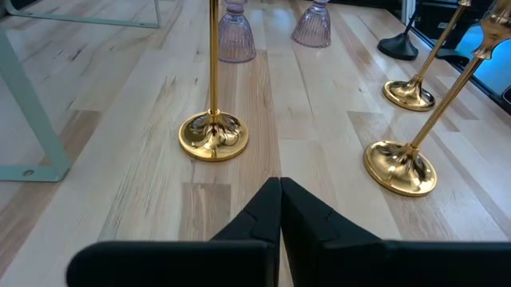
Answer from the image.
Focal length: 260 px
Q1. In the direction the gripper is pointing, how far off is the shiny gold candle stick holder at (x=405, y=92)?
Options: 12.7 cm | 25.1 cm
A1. 25.1 cm

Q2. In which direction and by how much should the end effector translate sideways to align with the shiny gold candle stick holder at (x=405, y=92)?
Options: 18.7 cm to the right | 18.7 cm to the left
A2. 18.7 cm to the right

